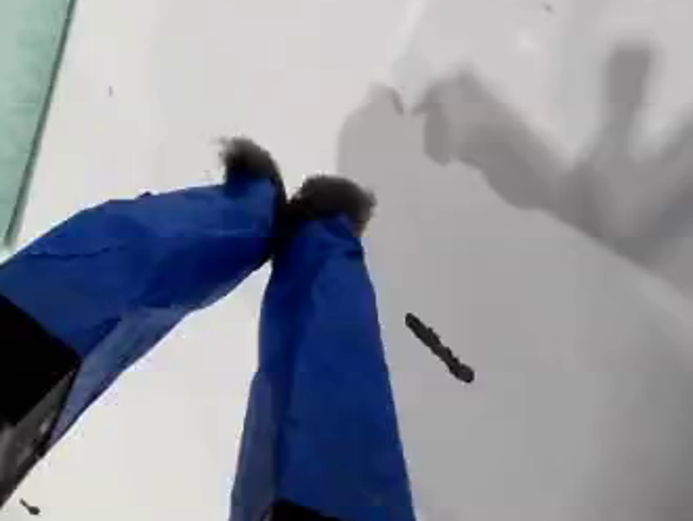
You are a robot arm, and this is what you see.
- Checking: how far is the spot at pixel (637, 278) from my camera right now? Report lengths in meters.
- 0.147 meters
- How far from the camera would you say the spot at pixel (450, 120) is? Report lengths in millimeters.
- 167 millimeters
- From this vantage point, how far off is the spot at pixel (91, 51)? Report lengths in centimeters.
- 24.1 centimeters
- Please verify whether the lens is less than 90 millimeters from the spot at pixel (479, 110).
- No
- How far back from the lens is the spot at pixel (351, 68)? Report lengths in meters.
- 0.181 meters
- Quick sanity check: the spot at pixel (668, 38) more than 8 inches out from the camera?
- No
